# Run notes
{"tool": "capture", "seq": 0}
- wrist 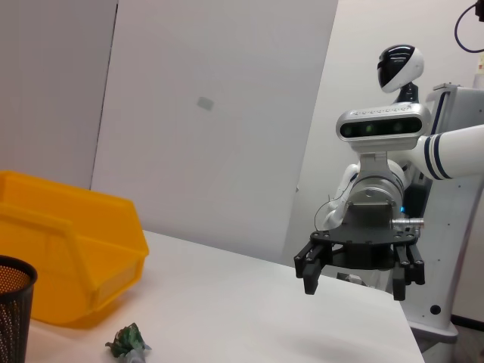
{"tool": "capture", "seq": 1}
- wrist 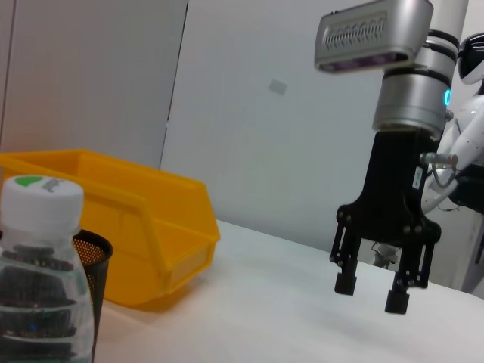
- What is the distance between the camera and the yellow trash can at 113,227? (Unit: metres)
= 0.45
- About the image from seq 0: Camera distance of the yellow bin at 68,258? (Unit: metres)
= 0.46
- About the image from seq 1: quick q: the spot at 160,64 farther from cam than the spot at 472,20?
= No.
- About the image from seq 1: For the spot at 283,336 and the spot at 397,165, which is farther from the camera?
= spot at 283,336
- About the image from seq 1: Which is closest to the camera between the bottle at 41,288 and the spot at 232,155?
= bottle at 41,288
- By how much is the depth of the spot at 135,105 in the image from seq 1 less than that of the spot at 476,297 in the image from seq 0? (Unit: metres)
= 1.91
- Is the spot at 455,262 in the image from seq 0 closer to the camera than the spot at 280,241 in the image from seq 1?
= No.
